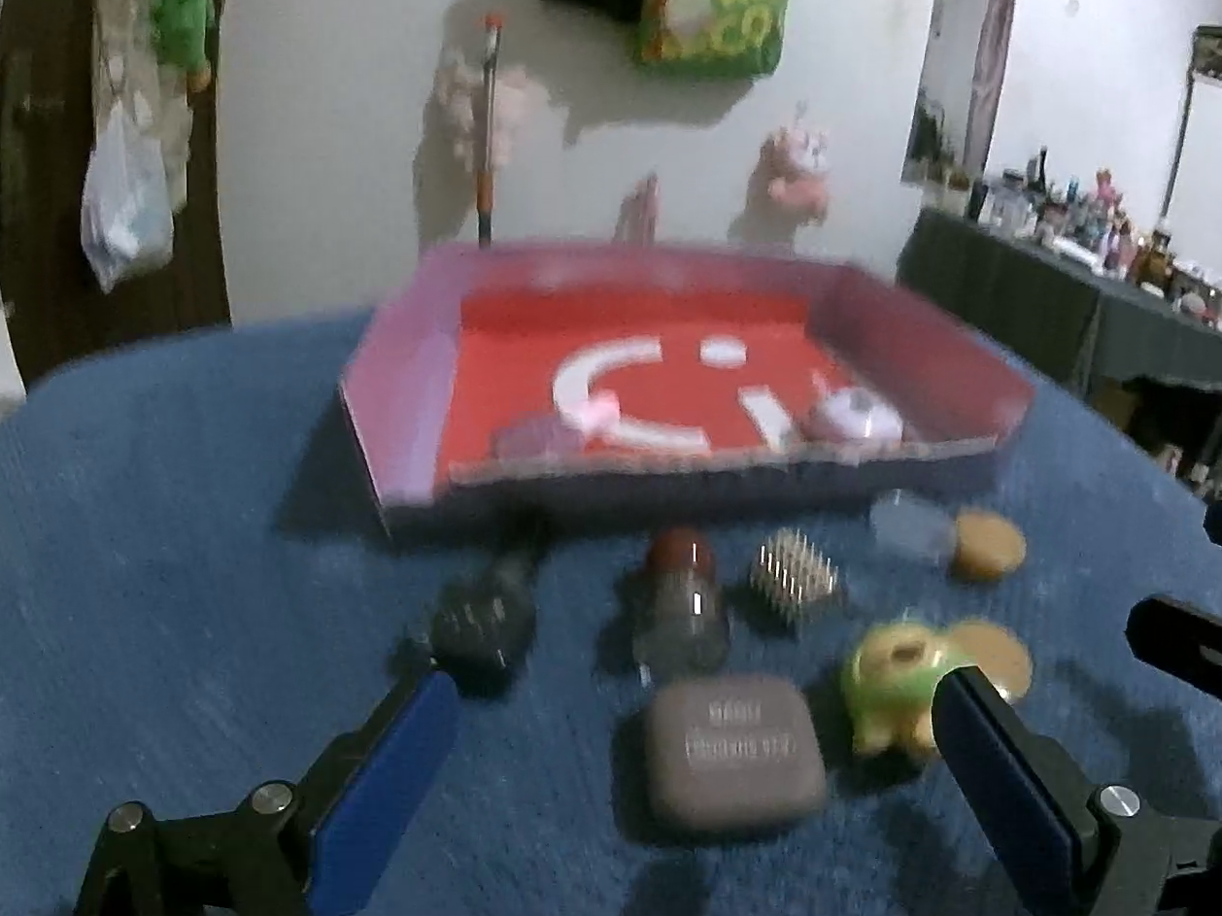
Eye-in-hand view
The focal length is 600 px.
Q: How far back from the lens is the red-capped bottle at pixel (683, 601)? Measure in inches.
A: 7.2 in.
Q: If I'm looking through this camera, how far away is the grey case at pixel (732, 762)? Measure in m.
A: 0.147 m.
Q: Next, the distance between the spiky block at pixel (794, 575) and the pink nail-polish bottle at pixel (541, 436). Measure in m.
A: 0.123 m.
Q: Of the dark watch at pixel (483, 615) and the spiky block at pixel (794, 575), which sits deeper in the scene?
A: The spiky block.
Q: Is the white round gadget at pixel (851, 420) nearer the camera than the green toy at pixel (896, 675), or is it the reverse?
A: The green toy.
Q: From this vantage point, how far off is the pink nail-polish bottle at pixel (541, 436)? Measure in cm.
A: 25.2 cm.
